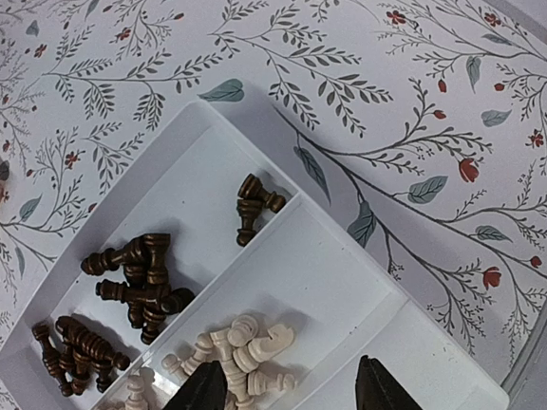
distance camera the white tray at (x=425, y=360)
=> It's 173 millimetres away.
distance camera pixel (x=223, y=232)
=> It's 196 millimetres away.
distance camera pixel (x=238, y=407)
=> It's 172 millimetres away.
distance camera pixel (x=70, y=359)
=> It's 186 millimetres away.
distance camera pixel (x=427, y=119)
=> It's 195 millimetres away.
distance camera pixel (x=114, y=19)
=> It's 233 millimetres away.
